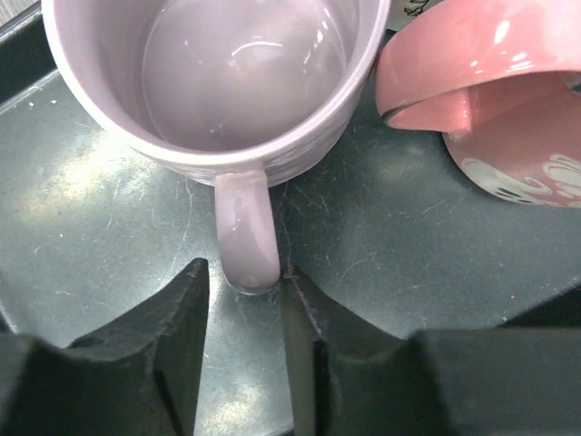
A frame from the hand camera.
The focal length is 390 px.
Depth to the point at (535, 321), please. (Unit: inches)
About 7 inches.
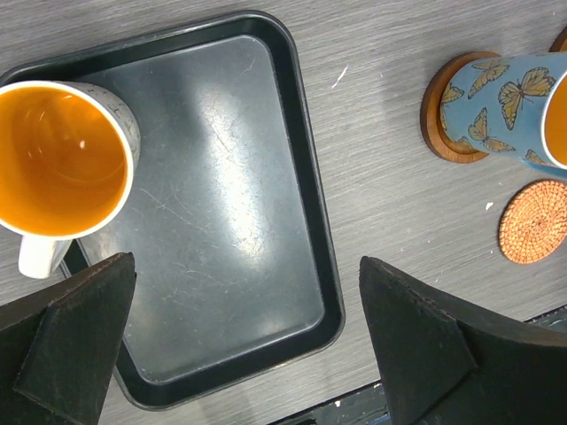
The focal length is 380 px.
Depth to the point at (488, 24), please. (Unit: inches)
About 15 inches.
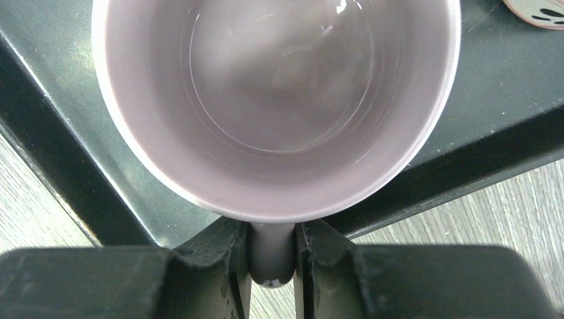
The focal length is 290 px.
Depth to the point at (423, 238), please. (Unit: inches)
About 7 inches.
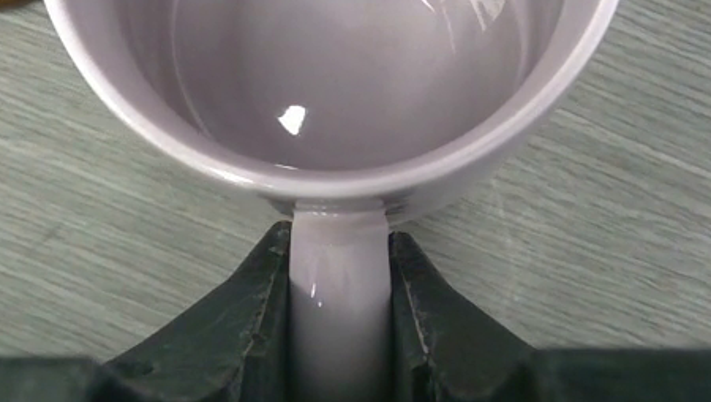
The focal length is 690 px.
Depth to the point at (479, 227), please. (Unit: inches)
About 8 inches.
